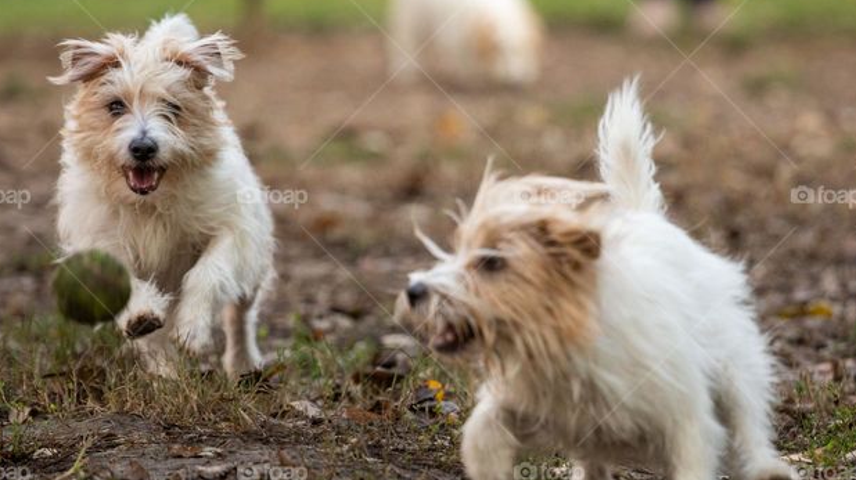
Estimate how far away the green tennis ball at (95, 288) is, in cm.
485.5
